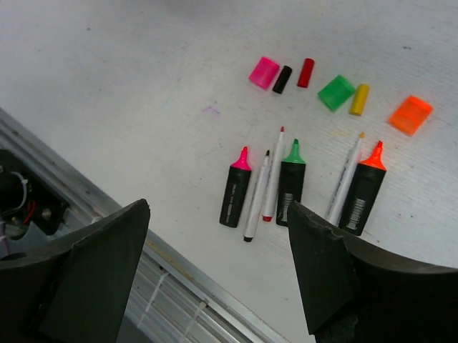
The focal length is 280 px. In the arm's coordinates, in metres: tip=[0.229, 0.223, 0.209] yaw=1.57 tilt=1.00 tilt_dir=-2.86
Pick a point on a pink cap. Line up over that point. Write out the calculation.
Pink cap: pixel (262, 74)
Going straight down, the gripper lands at: (288, 198)
Offset right in the picture ~ -0.026 m
Offset up in the picture ~ 0.146 m
Picture right, in the arm's axes = (cos(yaw), sin(yaw)) = (cos(1.57), sin(1.57)) = (0.001, 1.000)
Picture up, in the arm's axes = (-sin(yaw), cos(yaw)) = (-1.000, 0.001)
Move = offset right * picture right + offset up * picture up = -0.026 * (0.001, 1.000) + 0.146 * (-1.000, 0.001) = (-0.146, -0.026) m
Target = tip + move = (0.229, 0.223) + (-0.146, -0.026) = (0.083, 0.197) m
Length of the move = sqrt((-0.146)**2 + (-0.026)**2) = 0.148 m
Lined up to begin with (within 0.02 m)? 0.148 >= 0.02, so no
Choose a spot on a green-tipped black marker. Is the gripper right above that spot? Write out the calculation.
Green-tipped black marker: pixel (293, 164)
Going straight down, the gripper lands at: (288, 198)
Offset right in the picture ~ 0.010 m
Offset up in the picture ~ 0.038 m
Picture right, in the arm's axes = (cos(yaw), sin(yaw)) = (cos(1.57), sin(1.57)) = (0.001, 1.000)
Picture up, in the arm's axes = (-sin(yaw), cos(yaw)) = (-1.000, 0.001)
Move = offset right * picture right + offset up * picture up = 0.010 * (0.001, 1.000) + 0.038 * (-1.000, 0.001) = (-0.038, 0.010) m
Target = tip + move = (0.229, 0.223) + (-0.038, 0.010) = (0.191, 0.233) m
Length of the move = sqrt((-0.038)**2 + 0.010**2) = 0.039 m
Lined up (within 0.02 m)? 0.039 >= 0.02, so no
